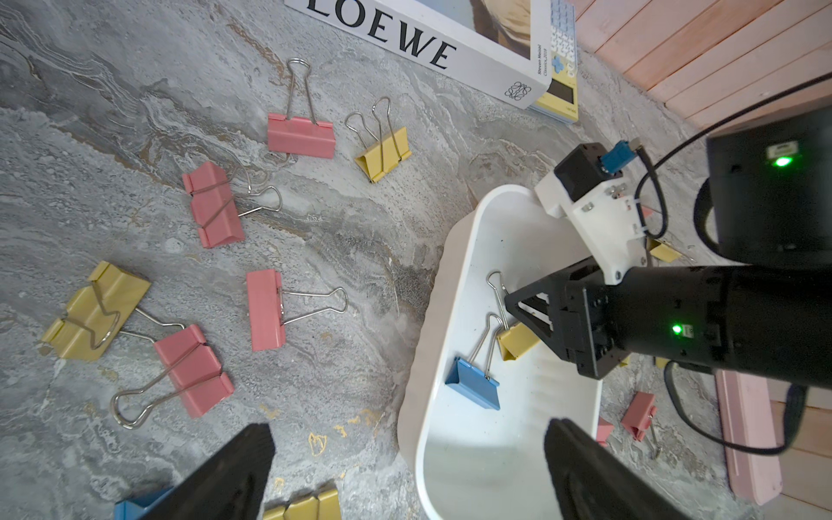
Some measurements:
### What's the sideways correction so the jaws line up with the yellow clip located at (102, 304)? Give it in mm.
170 millimetres to the left.

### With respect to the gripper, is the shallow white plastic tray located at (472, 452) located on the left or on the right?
Right.

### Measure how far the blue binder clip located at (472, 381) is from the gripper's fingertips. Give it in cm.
Around 17.6 centimetres.

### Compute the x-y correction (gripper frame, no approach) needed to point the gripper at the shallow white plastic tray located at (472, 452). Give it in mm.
58 millimetres to the right, 172 millimetres down.

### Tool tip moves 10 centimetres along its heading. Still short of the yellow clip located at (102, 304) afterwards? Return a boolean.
False

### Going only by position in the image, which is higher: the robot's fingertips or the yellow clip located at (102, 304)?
The yellow clip located at (102, 304).

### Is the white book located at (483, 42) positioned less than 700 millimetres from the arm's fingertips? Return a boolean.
True

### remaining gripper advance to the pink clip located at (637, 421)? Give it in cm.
Around 16.5 centimetres.

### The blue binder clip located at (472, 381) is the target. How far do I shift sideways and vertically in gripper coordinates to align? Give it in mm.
56 millimetres to the right, 112 millimetres down.

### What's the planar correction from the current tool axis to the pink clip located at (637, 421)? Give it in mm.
268 millimetres to the right, 218 millimetres down.

